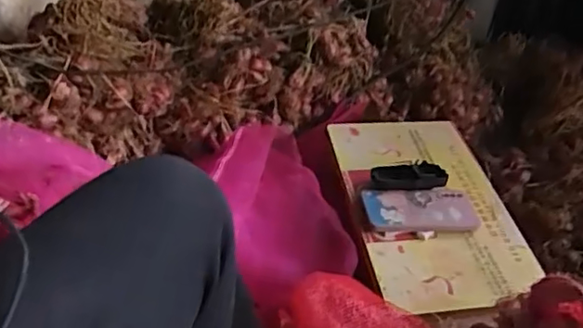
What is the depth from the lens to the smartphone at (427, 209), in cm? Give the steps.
Edge pixels: (364, 210), (475, 210)
Physical size across the view ~ 15.7 cm
Size in the image = 475 - 364 = 111 px
Focal length ~ 600 px
Depth = focal length * physical size / size in the image = 600 * 15.7 / 111 = 84.9 cm
